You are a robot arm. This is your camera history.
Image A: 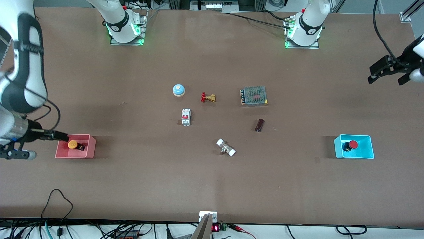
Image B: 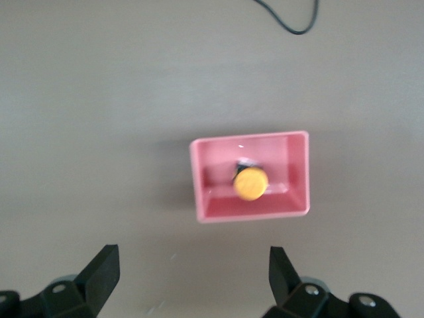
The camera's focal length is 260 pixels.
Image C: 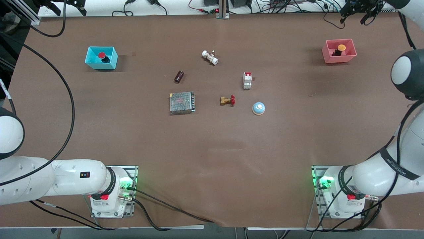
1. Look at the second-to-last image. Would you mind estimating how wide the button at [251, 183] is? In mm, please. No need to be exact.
43
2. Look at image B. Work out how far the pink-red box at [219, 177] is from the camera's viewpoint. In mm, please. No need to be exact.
396
